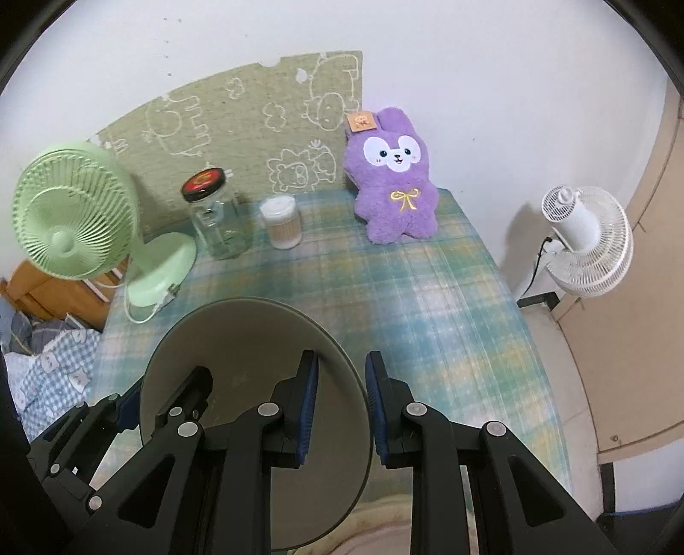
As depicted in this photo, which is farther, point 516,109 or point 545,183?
point 545,183

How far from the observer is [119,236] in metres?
0.247

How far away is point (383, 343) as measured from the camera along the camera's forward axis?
0.315 meters

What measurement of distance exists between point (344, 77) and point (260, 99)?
138mm

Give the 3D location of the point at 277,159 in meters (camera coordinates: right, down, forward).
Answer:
(-0.112, -0.240, 0.421)

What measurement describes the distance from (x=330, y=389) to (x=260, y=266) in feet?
1.077

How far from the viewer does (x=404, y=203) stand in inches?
14.32

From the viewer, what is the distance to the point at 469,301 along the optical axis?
13.36 inches

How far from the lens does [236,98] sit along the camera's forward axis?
31.0cm

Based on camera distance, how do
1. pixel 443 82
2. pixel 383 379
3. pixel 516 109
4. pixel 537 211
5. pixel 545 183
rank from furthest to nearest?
pixel 537 211 > pixel 545 183 > pixel 516 109 > pixel 443 82 > pixel 383 379

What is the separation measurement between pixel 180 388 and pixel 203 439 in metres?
0.068

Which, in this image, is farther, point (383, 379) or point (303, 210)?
point (303, 210)

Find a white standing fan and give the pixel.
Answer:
[586, 243]

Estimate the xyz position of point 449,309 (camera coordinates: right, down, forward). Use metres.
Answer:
(0.149, 0.023, 0.335)

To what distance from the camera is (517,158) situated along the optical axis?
1.455 ft

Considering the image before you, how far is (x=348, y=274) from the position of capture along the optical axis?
0.380 meters

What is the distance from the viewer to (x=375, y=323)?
332mm

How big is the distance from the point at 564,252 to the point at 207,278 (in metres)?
0.775
